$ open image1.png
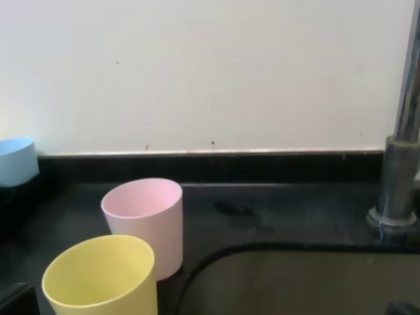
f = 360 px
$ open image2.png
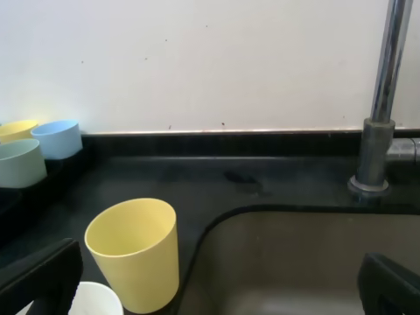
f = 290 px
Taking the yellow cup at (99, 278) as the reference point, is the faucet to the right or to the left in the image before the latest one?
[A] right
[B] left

A

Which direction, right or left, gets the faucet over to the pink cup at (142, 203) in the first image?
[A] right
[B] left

B

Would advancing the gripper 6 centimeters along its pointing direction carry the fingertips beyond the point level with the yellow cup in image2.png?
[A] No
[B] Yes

A

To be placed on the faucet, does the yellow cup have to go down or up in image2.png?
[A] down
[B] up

B

